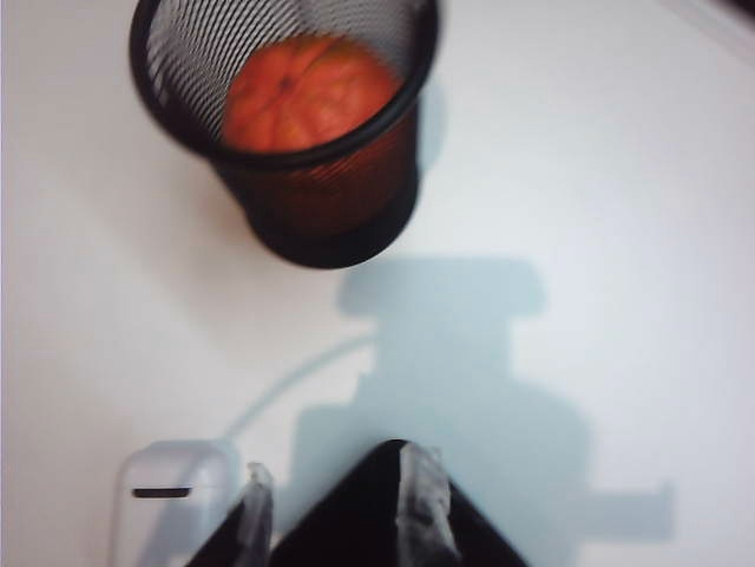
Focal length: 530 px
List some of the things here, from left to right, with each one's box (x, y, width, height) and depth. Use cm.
1. white plastic device: [111, 441, 130, 126], 20.0 cm
2. black mesh cup: [130, 0, 309, 268], 18.6 cm
3. red tomato: [223, 35, 177, 117], 17.5 cm

